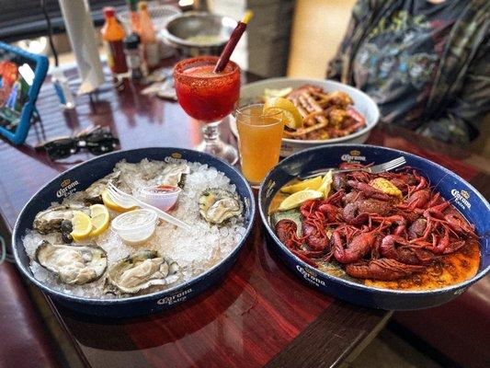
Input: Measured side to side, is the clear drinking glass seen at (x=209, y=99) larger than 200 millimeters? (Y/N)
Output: N
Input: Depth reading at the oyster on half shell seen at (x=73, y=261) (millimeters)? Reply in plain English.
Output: 697 millimeters or so.
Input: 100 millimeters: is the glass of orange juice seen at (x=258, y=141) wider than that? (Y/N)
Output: N
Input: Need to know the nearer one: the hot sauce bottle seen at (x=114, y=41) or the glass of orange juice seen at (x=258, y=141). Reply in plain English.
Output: The glass of orange juice.
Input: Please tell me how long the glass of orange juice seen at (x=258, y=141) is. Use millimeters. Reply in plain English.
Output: Around 129 millimeters long.
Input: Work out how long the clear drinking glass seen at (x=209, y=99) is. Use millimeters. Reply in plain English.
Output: About 178 millimeters.
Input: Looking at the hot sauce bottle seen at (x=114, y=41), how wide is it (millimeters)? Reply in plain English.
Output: Around 45 millimeters across.
